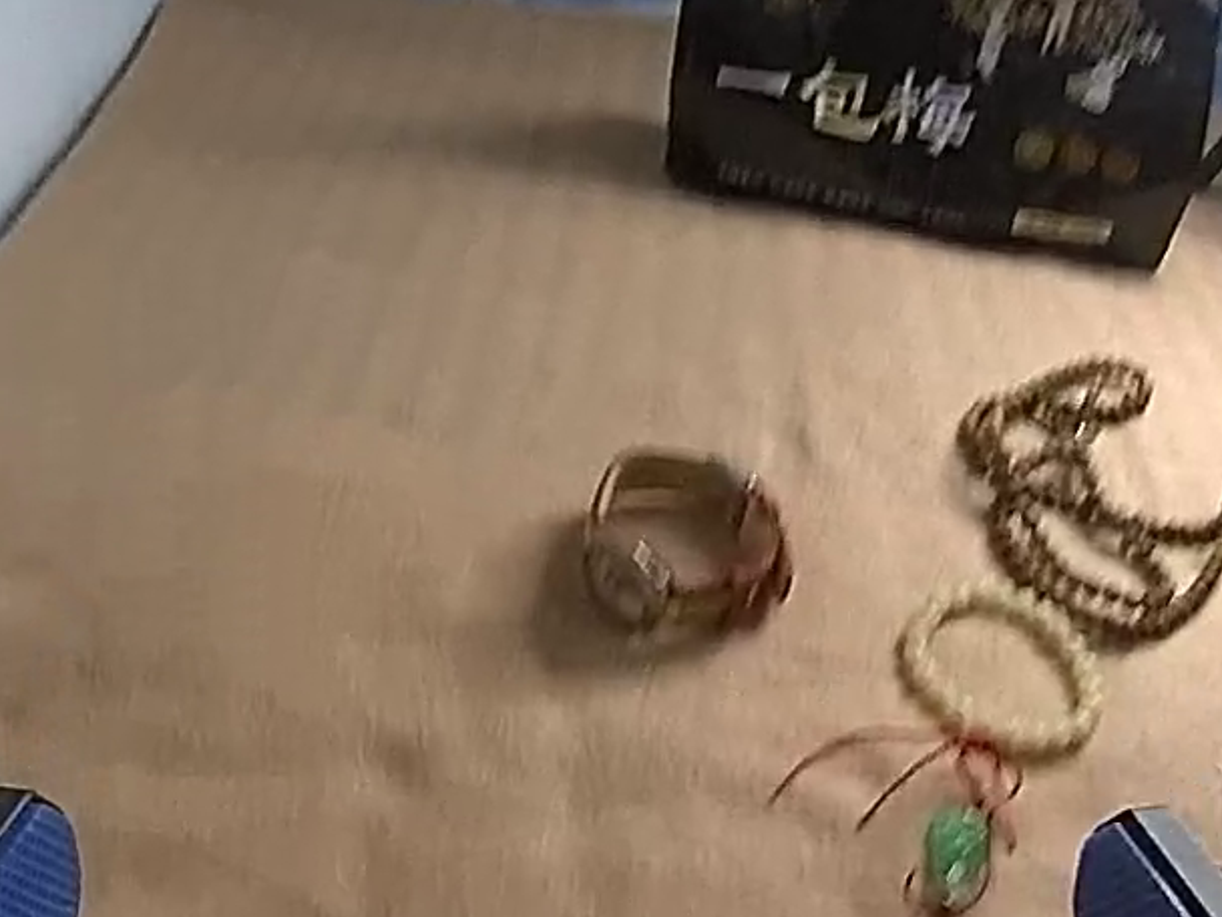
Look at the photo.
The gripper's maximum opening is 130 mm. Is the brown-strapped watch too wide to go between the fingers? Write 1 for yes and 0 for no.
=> 0
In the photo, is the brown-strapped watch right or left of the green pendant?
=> left
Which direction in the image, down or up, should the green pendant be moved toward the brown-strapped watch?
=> up
